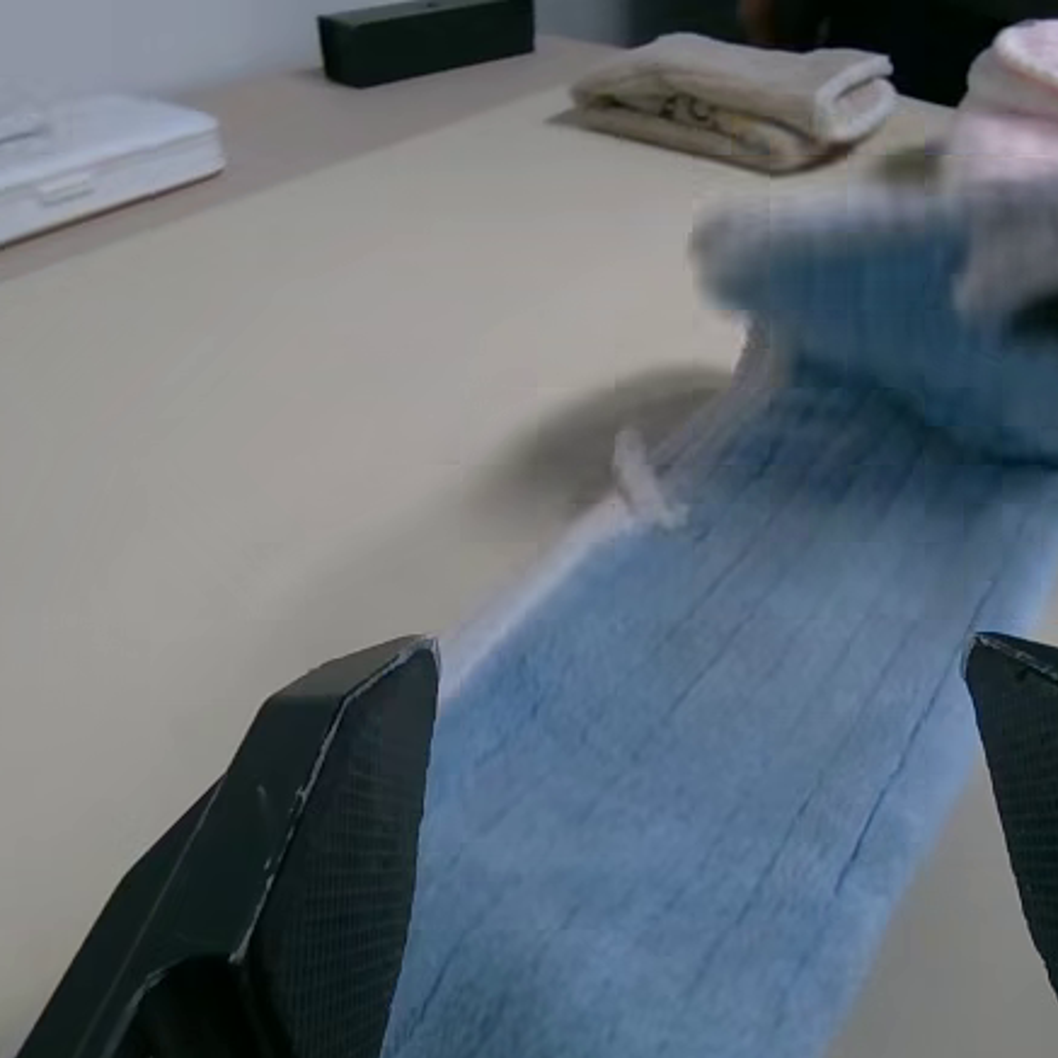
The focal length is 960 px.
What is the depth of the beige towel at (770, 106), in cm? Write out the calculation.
Physical span ≈ 18.6 cm
Edge pixels: (572, 87), (885, 118)
Apparent span = sqrt((885 - 572)^2 + (118 - 87)^2) = 315 px
Distance = focal length * physical span / apparent span = 960 * 18.6 / 315 = 56.7 cm
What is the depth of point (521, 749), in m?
0.188
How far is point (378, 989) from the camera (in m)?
0.078
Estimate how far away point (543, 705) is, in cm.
19.8
